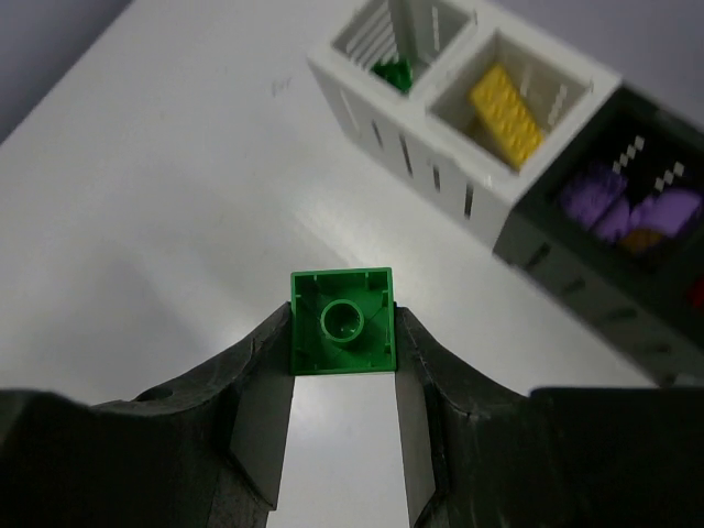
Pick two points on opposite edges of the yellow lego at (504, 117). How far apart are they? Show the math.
Real size ≈ 3.4 cm
Endpoints: (487, 128), (524, 106)
Apparent size = sqrt((524 - 487)^2 + (128 - 106)^2) = 43 px
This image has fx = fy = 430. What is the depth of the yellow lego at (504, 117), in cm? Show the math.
Distance from the camera = focal length * real size / apparent size = 430 * 3.4 / 43 = 34.0 cm
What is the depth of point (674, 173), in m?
0.27
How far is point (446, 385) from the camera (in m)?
0.08
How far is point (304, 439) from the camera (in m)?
0.39
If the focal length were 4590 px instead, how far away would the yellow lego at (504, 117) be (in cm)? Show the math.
Distance from the camera = focal length * real size / apparent size = 4590 * 3.4 / 43 = 362.9 cm
